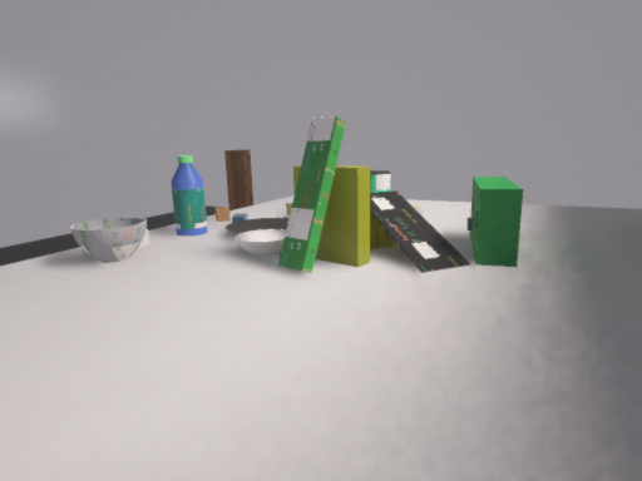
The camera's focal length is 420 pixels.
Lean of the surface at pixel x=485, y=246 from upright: 0 deg
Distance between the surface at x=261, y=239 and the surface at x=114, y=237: 24.0 cm
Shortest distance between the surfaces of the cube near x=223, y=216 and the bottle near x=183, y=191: 9.5 cm
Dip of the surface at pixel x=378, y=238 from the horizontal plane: 90 deg
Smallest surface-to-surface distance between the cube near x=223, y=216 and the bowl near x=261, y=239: 27.5 cm
